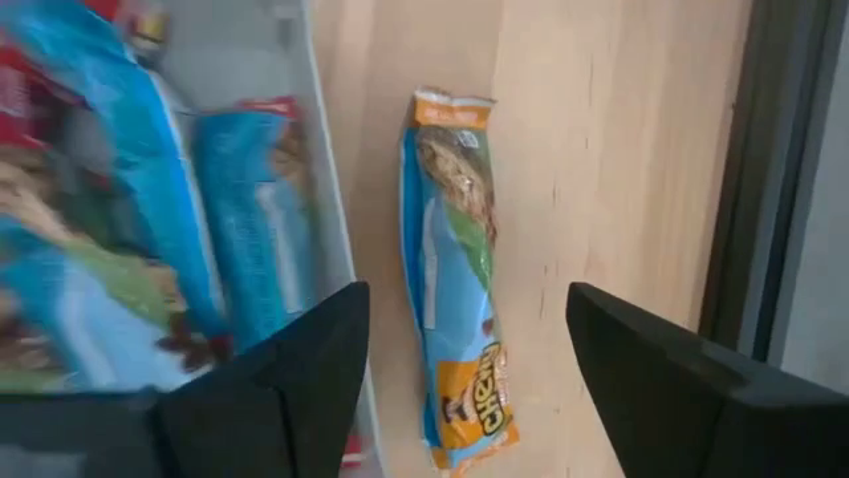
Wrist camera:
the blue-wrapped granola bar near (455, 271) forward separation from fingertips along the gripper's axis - 2.8 cm
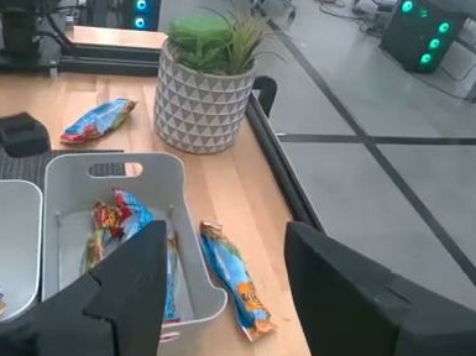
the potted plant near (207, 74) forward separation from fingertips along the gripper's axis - 40.6 cm
